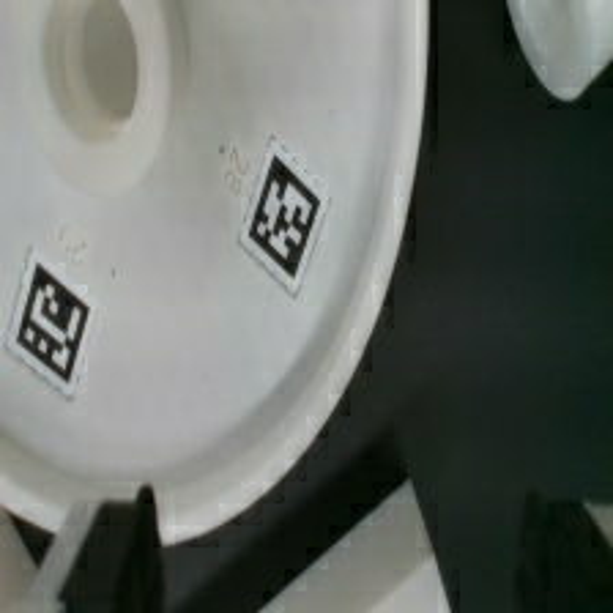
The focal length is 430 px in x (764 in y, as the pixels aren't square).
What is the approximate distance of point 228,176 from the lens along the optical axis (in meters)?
0.16

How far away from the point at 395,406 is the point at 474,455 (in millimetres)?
41

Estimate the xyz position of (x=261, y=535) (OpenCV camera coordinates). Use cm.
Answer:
(-2.2, 5.9, 19.3)

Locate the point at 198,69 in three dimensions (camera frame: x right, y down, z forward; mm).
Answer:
(-39, -46, 151)

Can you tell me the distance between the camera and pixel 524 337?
0.622 ft

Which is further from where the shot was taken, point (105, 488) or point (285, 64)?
point (105, 488)

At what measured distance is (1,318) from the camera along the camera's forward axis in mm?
160

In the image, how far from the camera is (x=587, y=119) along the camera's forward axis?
0.17 metres

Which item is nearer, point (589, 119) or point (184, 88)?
point (184, 88)

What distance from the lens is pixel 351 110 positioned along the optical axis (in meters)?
0.16

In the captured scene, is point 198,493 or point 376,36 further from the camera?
point 198,493

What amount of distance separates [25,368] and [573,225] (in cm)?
22.1

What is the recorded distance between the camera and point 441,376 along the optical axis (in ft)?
0.62

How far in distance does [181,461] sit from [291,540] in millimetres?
53

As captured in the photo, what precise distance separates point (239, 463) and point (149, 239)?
2.47 inches

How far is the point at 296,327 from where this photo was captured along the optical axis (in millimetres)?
172

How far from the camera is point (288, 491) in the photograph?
0.626ft

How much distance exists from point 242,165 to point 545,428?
5.98 inches

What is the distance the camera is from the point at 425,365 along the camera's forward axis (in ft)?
0.61

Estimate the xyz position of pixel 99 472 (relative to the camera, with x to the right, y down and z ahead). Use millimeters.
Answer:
(-85, 39, 175)

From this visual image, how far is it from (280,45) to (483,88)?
3.10 inches
